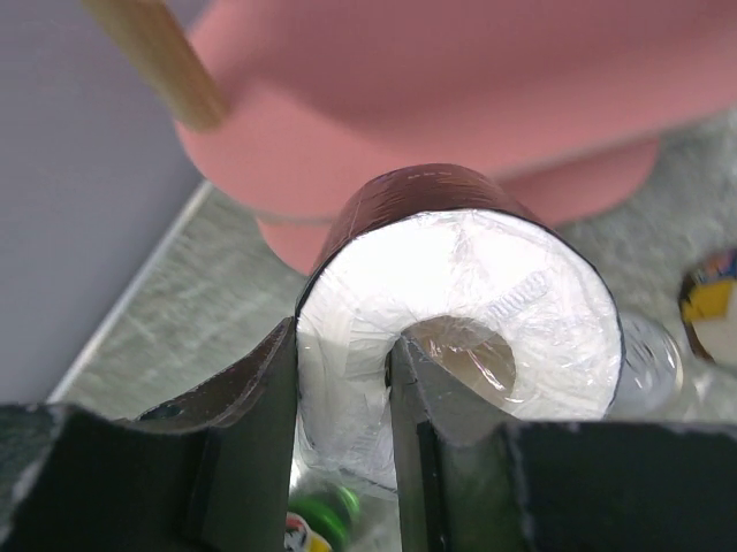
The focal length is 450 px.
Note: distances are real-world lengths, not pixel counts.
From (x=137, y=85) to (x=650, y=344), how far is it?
440mm

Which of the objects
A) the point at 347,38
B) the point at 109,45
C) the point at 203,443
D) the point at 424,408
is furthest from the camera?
the point at 109,45

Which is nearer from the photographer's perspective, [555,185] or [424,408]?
[424,408]

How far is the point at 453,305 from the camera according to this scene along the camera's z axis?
0.125 metres

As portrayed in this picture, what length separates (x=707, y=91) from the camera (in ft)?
0.839

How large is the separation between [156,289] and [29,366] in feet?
0.436

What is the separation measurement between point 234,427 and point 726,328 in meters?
0.428

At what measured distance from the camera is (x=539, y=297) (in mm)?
124

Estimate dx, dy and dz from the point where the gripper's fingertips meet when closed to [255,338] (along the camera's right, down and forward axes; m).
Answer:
(-0.102, 0.040, 0.287)

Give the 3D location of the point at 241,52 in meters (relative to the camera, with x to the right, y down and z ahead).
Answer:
(-0.078, -0.140, 0.276)

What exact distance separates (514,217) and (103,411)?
0.452 metres

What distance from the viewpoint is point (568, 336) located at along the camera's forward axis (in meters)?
0.128

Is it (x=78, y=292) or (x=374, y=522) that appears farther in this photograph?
(x=78, y=292)

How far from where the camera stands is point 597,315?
12.6 centimetres

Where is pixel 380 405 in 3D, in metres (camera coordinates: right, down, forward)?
(0.004, 0.038, 0.136)

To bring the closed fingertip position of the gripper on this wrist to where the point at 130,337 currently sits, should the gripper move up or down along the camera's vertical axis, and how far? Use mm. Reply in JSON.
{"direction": "down", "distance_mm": 41}

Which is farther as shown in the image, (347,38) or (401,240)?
(347,38)

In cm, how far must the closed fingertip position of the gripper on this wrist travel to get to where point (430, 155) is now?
14.2

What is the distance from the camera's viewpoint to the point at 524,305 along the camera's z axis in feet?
0.410

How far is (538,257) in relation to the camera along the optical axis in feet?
0.398

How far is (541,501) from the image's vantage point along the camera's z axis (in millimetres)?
33

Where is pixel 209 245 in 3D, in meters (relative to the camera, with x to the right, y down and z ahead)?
(-0.162, -0.034, 0.460)

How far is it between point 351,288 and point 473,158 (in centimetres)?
16.0

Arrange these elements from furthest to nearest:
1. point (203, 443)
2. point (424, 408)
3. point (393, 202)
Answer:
point (393, 202) > point (424, 408) > point (203, 443)

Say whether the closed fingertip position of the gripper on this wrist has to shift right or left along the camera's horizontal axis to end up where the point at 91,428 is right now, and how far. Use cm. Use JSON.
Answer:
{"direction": "left", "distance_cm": 1.8}

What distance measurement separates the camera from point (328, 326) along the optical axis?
0.128 m

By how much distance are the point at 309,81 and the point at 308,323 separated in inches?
7.63
